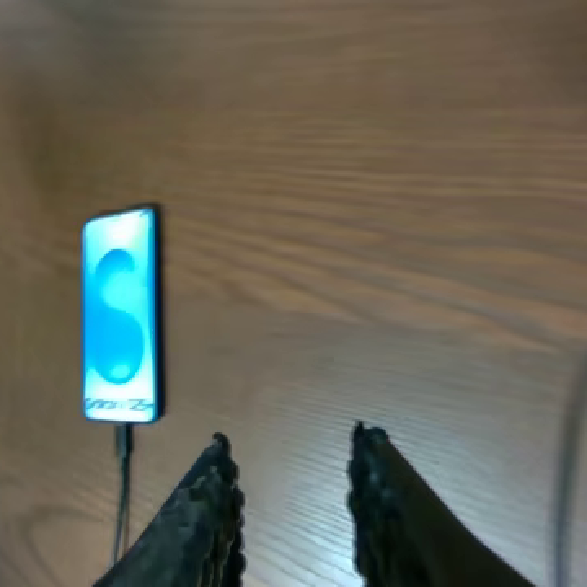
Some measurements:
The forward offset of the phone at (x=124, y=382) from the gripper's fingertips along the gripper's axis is 254 mm.
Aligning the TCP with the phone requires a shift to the left.
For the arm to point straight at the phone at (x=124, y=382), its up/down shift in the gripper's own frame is 152 mm down.
